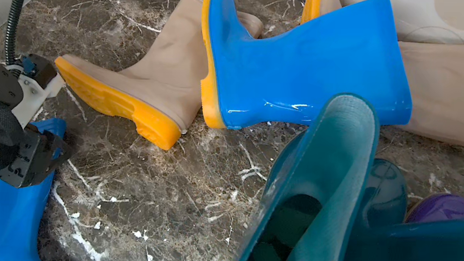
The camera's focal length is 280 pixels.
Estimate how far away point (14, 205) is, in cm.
40.2
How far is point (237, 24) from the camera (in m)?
0.464
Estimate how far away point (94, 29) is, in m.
0.565
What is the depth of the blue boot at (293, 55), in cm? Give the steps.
Actual span ≈ 26.0 cm
Opposite edges: (208, 55), (400, 57)
Span in the image = √((400 - 208)² + (57 - 55)²) = 192 px
Distance from the camera = focal length · actual span / span in the image = 280 · 26.0 / 192 = 37.9 cm
